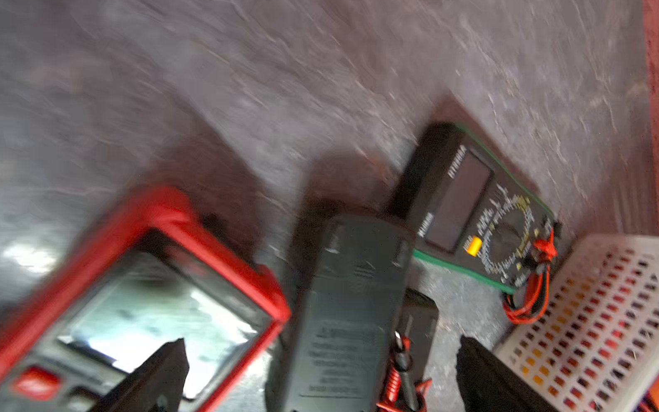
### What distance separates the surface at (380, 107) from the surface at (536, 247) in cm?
19.5 centimetres

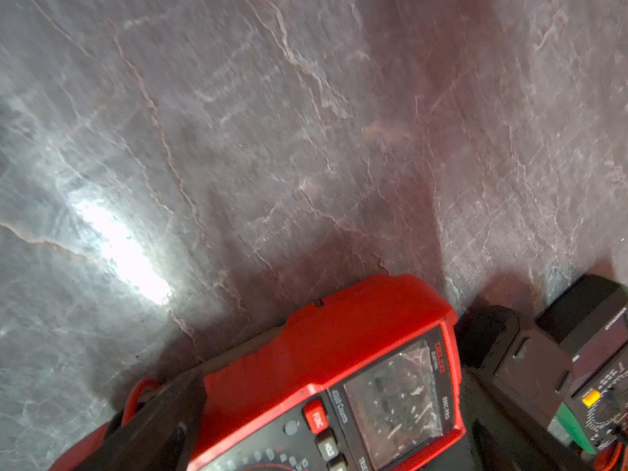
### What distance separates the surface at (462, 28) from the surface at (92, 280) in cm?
19.4 centimetres

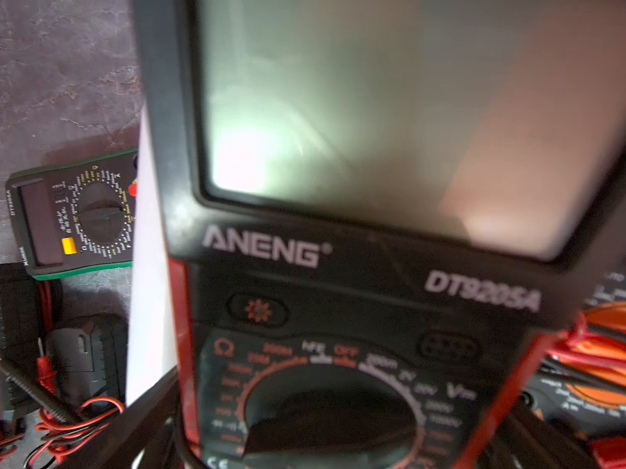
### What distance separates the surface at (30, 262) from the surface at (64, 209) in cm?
6.2 centimetres

